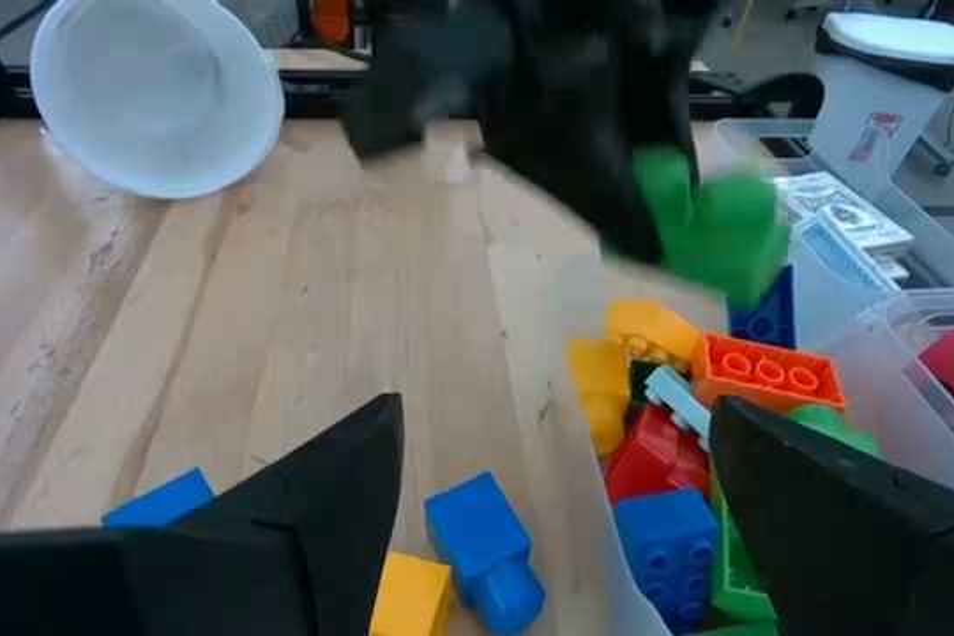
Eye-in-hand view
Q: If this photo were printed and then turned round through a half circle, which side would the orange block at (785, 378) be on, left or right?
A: left
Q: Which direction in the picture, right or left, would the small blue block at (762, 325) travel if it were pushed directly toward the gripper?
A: left
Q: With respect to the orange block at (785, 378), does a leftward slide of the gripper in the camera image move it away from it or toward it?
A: away from it
